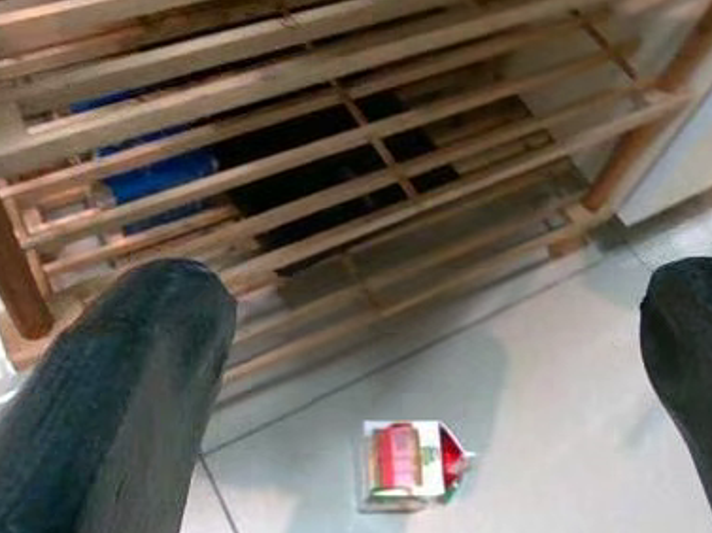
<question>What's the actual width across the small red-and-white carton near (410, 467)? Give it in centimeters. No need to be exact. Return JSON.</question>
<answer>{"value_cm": 11}</answer>
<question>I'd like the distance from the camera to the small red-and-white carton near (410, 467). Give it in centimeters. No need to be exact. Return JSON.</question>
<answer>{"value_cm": 69}</answer>
